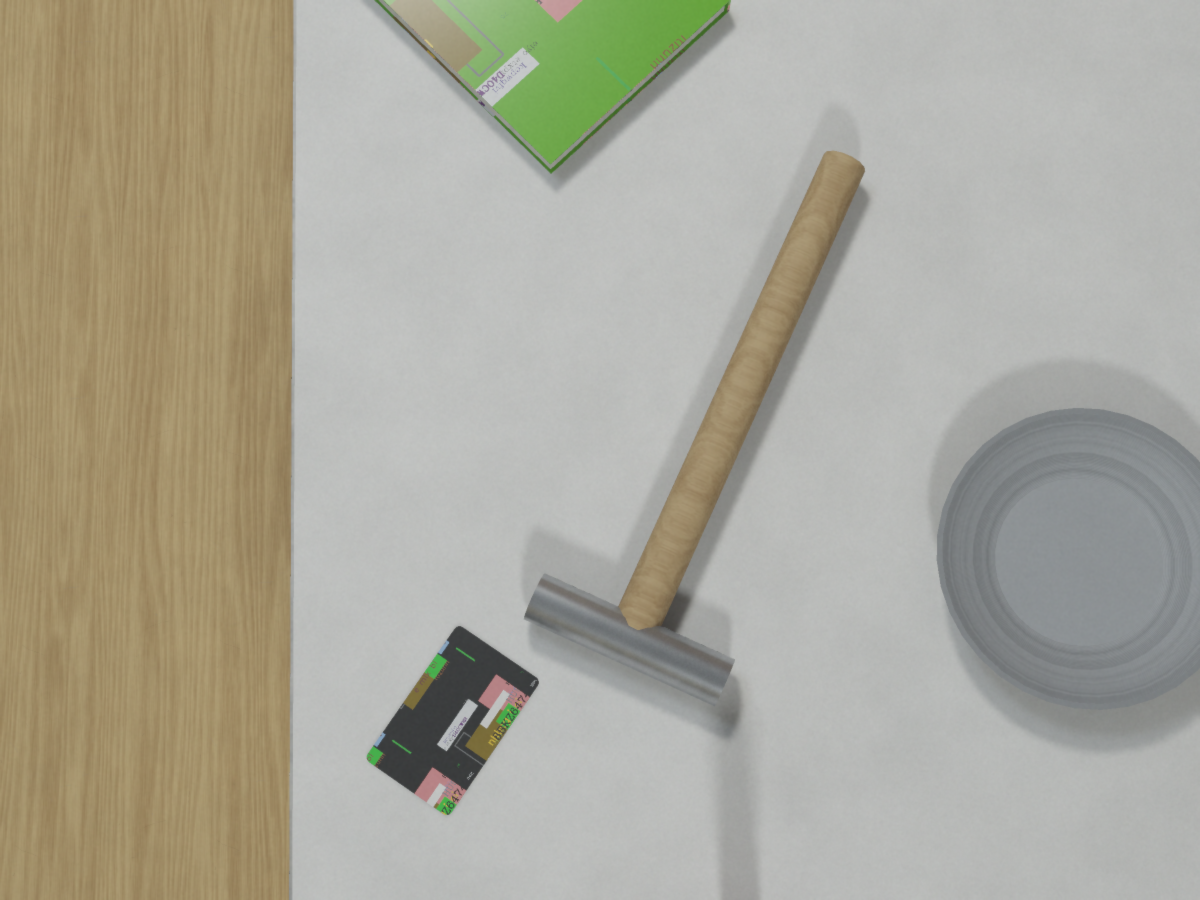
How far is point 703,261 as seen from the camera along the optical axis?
1.021 m

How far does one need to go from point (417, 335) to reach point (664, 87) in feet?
0.658

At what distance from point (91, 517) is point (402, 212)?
817mm

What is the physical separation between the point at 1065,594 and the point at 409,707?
35.5 cm

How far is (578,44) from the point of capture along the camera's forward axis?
3.380 feet

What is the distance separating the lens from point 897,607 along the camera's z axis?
98.2cm

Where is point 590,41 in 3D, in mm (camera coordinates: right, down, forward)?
(-5, -230, 1031)

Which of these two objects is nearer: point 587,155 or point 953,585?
point 953,585

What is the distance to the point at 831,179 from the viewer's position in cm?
100.5

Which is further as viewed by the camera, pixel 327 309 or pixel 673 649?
pixel 327 309

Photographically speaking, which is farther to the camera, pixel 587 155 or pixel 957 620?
pixel 587 155

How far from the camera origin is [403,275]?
40.11 inches

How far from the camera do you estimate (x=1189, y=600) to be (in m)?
0.972

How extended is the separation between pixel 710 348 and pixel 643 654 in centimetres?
17.7

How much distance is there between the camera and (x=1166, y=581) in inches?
38.61

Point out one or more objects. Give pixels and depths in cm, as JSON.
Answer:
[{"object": "hammer", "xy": [706, 467], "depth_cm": 97.2}]

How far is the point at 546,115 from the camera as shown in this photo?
1.021 m

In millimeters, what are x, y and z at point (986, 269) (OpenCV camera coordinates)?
(215, -101, 1021)
